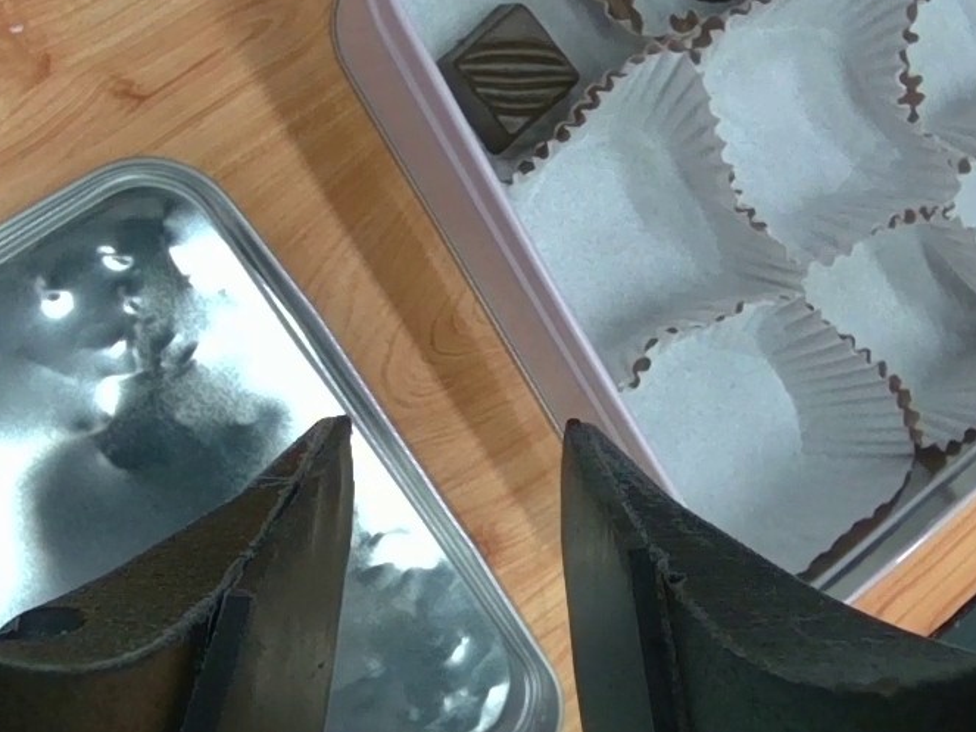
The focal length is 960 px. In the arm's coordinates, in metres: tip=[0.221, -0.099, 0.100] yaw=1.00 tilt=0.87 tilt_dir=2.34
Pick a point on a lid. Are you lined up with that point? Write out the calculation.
Lid: at (15, 429)
Where the gripper would land if it went straight down: (361, 391)
Offset right in the picture ~ -0.078 m
Offset up in the picture ~ -0.008 m
Picture right, in the arm's axes = (cos(yaw), sin(yaw)) = (cos(1.00), sin(1.00)) = (0.540, 0.841)
Picture up, in the arm's axes = (-sin(yaw), cos(yaw)) = (-0.841, 0.540)
Move = offset right * picture right + offset up * picture up = -0.078 * (0.540, 0.841) + (-0.008) * (-0.841, 0.540) = (-0.035, -0.070) m
New position = tip + move = (0.221, -0.099) + (-0.035, -0.070) = (0.186, -0.169) m
Distance to move = sqrt((-0.035)**2 + (-0.070)**2) = 0.078 m
Lined up (within 0.02 m)? 0.078 >= 0.02, so no
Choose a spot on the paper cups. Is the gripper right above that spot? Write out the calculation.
Paper cups: at (811, 97)
Where the gripper would land if it went straight down: (361, 391)
Offset right in the picture ~ 0.119 m
Offset up in the picture ~ 0.078 m
Picture right, in the arm's axes = (cos(yaw), sin(yaw)) = (cos(1.00), sin(1.00)) = (0.540, 0.841)
Picture up, in the arm's axes = (-sin(yaw), cos(yaw)) = (-0.841, 0.540)
Move = offset right * picture right + offset up * picture up = 0.119 * (0.540, 0.841) + 0.078 * (-0.841, 0.540) = (-0.001, 0.142) m
New position = tip + move = (0.221, -0.099) + (-0.001, 0.142) = (0.220, 0.043) m
Distance to move = sqrt((-0.001)**2 + 0.142**2) = 0.142 m
Lined up (within 0.02 m)? 0.142 >= 0.02, so no
